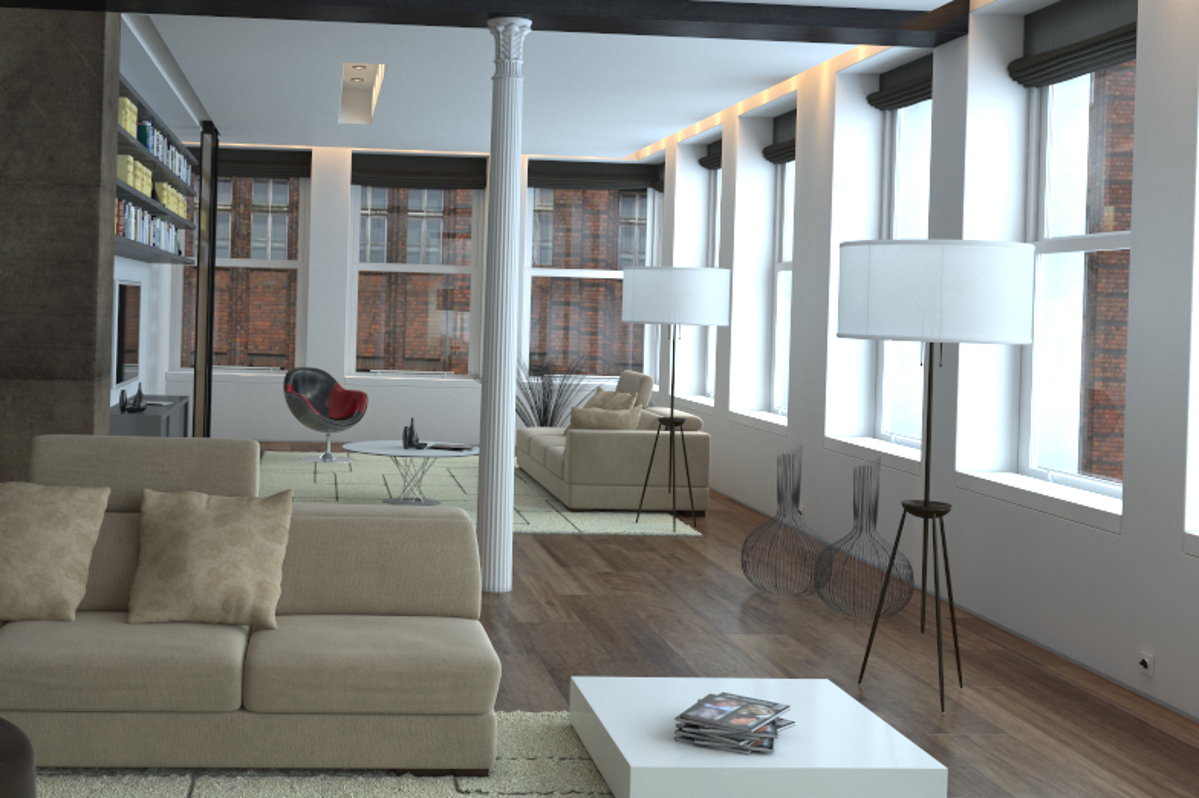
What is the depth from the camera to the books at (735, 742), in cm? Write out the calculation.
Opposite edges: (684, 737), (773, 746)
True span across the view ≈ 26.5 cm
Apparent span = √((773 − 684)² + (746 − 737)²) = 89 px
Focal length ≈ 1360 px
Distance = focal length × true span ÷ apparent span = 1360 × 26.5 ÷ 89 = 404.9 cm
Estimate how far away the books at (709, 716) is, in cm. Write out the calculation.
Opposite edges: (675, 718), (750, 731)
True span across the view ≈ 22.6 cm
Apparent span = √((750 − 675)² + (731 − 718)²) = 76 px
Distance = focal length × true span ÷ apparent span = 1360 × 22.6 ÷ 76 = 404.4 cm
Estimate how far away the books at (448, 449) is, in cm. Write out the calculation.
Opposite edges: (426, 447), (476, 450)
True span across the view ≈ 35.8 cm
Apparent span = √((476 − 426)² + (450 − 447)²) = 50 px
Distance = focal length × true span ÷ apparent span = 1360 × 35.8 ÷ 50 = 973.8 cm
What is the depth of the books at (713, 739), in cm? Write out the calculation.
Opposite edges: (674, 733), (756, 746)
True span across the view ≈ 24.7 cm
Apparent span = √((756 − 674)² + (746 − 733)²) = 83 px
Distance = focal length × true span ÷ apparent span = 1360 × 24.7 ÷ 83 = 404.7 cm
